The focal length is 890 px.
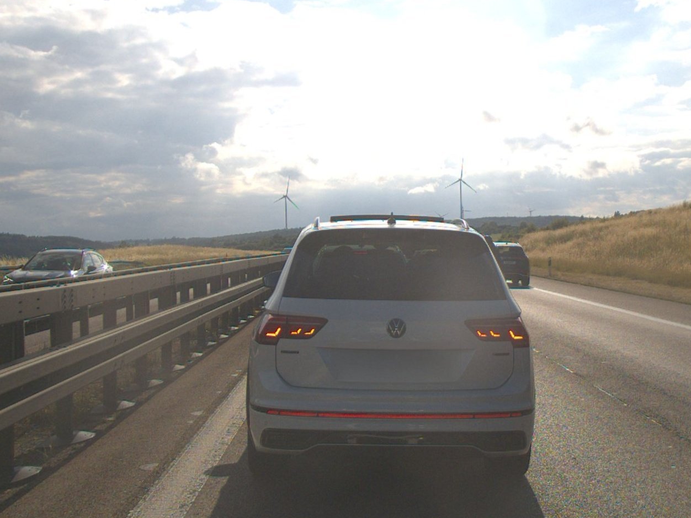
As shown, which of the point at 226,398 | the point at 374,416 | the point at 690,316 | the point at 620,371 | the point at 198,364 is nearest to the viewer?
the point at 374,416

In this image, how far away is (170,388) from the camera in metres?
9.81

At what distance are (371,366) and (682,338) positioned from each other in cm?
1111

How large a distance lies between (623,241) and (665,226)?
21.9 feet

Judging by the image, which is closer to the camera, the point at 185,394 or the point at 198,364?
the point at 185,394

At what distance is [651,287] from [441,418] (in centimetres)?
3031

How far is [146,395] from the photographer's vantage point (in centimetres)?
970

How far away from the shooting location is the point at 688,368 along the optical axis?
1106 centimetres

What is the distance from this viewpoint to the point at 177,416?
311 inches

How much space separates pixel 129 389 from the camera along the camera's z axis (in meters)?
9.94

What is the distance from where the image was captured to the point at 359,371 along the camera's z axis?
16.4 feet

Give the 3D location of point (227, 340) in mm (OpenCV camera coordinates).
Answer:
(-1942, 1282, 14831)

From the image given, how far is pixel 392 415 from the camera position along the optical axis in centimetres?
504

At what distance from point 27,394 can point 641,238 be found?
189 feet

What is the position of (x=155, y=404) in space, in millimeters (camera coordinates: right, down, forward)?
(-1858, 1357, 8807)

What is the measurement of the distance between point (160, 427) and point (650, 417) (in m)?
4.24

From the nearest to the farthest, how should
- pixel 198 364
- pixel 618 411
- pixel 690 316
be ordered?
1. pixel 618 411
2. pixel 198 364
3. pixel 690 316

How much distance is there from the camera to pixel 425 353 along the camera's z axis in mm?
5090

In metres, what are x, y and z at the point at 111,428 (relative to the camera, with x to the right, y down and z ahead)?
(-2.02, 1.40, 7.83)

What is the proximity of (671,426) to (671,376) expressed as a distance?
3.20 m

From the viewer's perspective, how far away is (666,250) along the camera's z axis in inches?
2054

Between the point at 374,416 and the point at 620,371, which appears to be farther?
the point at 620,371

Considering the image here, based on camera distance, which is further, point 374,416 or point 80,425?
point 80,425
